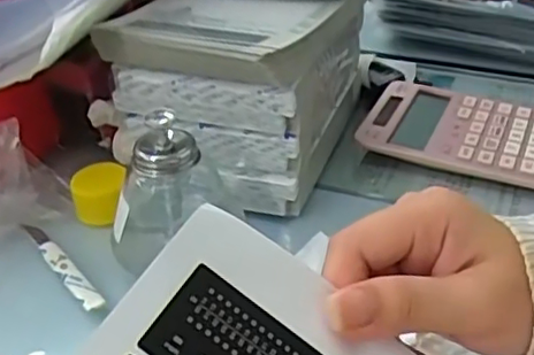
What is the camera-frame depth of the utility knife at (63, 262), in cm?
43.7
